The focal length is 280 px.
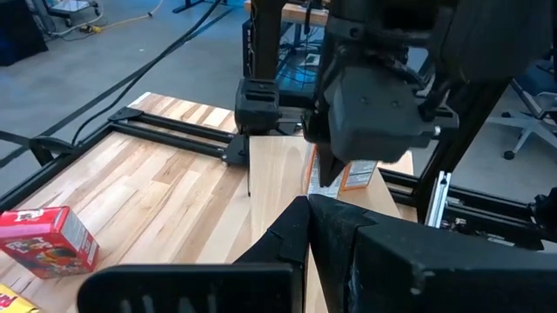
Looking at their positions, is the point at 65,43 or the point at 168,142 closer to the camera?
the point at 168,142

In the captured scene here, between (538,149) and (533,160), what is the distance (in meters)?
0.19

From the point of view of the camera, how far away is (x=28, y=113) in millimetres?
2024

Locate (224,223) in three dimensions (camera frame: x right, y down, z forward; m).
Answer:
(-0.102, 0.117, 0.512)

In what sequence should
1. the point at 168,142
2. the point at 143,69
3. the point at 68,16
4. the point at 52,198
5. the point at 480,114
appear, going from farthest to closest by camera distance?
the point at 68,16 > the point at 143,69 > the point at 168,142 > the point at 52,198 > the point at 480,114

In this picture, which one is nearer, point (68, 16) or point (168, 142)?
point (168, 142)

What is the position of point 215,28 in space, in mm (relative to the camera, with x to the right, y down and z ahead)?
(-842, -1667, 3581)

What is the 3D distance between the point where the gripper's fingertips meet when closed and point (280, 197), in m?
0.27

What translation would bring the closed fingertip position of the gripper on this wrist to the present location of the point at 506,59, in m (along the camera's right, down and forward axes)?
(0.110, -0.072, 0.039)

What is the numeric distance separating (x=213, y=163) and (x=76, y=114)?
2.01 meters

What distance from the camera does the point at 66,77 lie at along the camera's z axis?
2.42 metres

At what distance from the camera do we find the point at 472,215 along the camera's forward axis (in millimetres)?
539

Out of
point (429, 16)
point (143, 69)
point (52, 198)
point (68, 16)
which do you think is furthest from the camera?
point (68, 16)

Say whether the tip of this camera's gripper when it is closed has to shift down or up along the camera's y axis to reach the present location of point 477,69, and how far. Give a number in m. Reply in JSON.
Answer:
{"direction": "up", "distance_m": 0.066}

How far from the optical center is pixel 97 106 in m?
2.16

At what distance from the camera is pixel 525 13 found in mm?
139

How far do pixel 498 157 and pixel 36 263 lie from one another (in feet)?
8.25

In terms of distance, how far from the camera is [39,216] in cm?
35.0

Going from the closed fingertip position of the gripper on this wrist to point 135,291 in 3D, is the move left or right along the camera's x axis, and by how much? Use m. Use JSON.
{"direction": "left", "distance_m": 0.030}

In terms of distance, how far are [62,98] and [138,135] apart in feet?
6.92

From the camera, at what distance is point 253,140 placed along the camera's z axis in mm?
466

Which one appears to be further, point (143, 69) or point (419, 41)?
point (143, 69)

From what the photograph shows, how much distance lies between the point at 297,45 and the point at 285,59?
0.839ft

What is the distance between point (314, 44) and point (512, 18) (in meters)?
2.80

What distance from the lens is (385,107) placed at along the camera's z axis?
0.18 m

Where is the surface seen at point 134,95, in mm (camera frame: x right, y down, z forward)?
(-1206, -522, 2300)

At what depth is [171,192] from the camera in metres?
0.56
